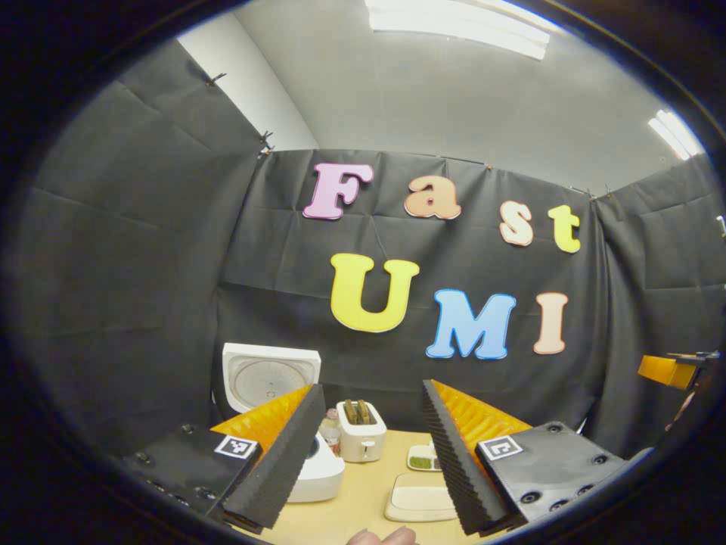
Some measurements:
The distance separating the surface at x=556, y=251 and the surface at x=267, y=135 is roughly 1862 millimeters.
Seen from the camera, of the surface at x=518, y=153 and the surface at x=267, y=135 the further one is the surface at x=518, y=153.
In this photo, of the surface at x=407, y=413 and the surface at x=245, y=213, the one closer to the camera is the surface at x=407, y=413.
Relative to the camera, the surface at x=563, y=300 sits at a depth of 820 millimeters.
The camera is separated from the surface at x=556, y=251 by 866 millimeters.
The scene depth at the surface at x=291, y=263 is 1062 millimeters.
The surface at x=563, y=300 and the surface at x=518, y=153 are 2313 millimeters apart.
